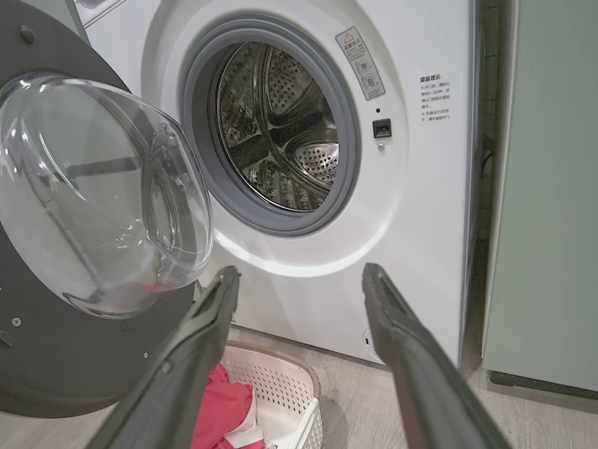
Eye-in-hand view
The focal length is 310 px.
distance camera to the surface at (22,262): 23.9cm
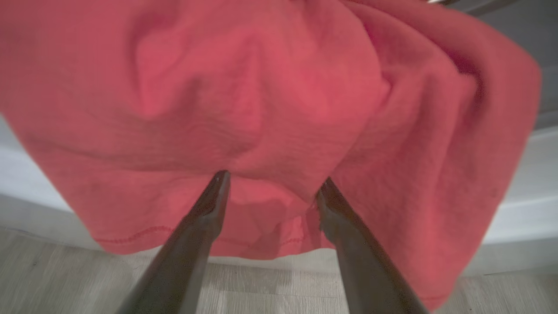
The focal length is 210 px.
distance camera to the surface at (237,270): 34.5cm
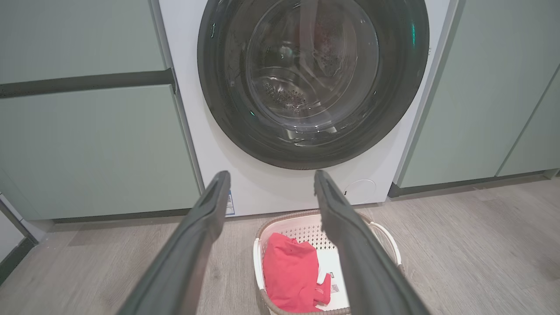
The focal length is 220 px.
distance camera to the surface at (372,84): 50.4cm
